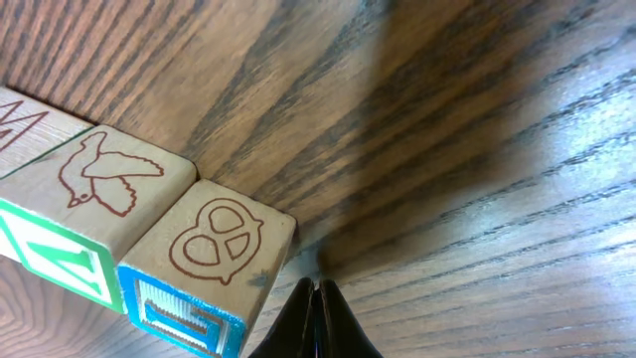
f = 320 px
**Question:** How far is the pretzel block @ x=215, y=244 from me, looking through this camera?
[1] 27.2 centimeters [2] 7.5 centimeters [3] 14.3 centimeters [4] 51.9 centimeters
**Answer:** 2

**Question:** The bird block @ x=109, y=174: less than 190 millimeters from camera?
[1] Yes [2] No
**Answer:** 1

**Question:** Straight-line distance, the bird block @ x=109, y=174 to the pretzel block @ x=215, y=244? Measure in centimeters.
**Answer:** 3.1 centimeters

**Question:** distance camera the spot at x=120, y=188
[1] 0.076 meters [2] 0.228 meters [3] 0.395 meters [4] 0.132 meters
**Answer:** 1

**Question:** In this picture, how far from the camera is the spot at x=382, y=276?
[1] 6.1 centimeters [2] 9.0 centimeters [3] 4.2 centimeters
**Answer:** 2

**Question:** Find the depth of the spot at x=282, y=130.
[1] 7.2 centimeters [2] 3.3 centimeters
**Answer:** 1

